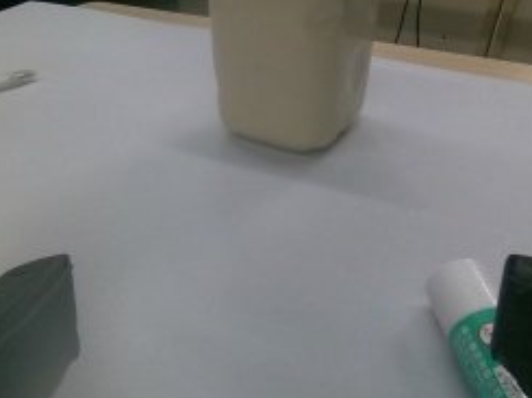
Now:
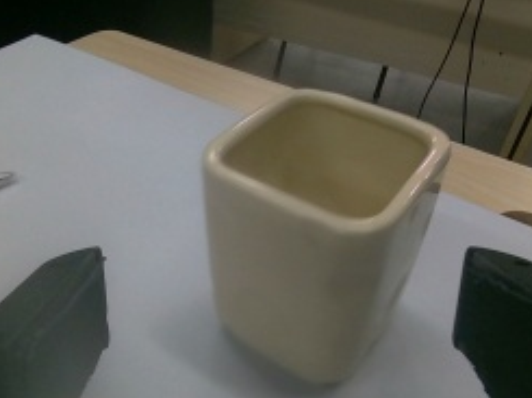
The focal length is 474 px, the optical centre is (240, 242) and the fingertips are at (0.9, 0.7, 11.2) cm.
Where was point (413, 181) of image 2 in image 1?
out of view
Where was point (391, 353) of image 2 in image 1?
[363, 141]
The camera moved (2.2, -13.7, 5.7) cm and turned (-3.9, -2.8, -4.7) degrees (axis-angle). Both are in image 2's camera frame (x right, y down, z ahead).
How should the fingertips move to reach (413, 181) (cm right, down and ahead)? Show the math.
Match in image 1: out of view, so can't triangulate
Depth by eye: about 17.4 cm
Right of the camera = (x - centre x) * depth / focal length = (413 - 240) * 17.4 / 474 = 6.4 cm
Down from the camera = (y - centre y) * depth / focal length = (181 - 242) * 17.4 / 474 = -2.2 cm
From the fingertips = (right, down, depth) - fingertips = (6.4, -2.2, 17.4) - (0.9, 0.7, 11.2) = (5.5, -2.9, 6.2) cm
Is that point where the fingertips would close? no
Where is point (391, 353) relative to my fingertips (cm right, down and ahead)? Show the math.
Match in image 1: (363, 141)
Lens distortion: small
Corrected for the turn = (363, 141) rotated by (3.9, 2.8, 4.7) degrees = (400, 117)
Shift in y = 117 - 353 = -236 px
Pixels from centre = 117 - 242 = -125 px
Depth = (focal length * move down - pixels from centre * move ahead) / shift = (474 * (-13.7) - (-125) * 5.7) / (-236) = (-6493.8 - (-712.5)) / (-236) = -5781.3 / (-236) = 24.5 cm
Right of the camera = (x - centre x) * depth / focal length = (391 - 240) * 24.5 / 474 = 7.8 cm
Down from the camera = (y - centre y) * depth / focal length = (353 - 242) * 24.5 / 474 = 5.7 cm
From the fingertips = (right, down, depth) - fingertips = (7.8, 5.7, 24.5) - (0.9, 0.7, 11.2) = (6.9, 5.0, 13.3) cm
Is that point where the fingertips would close? no
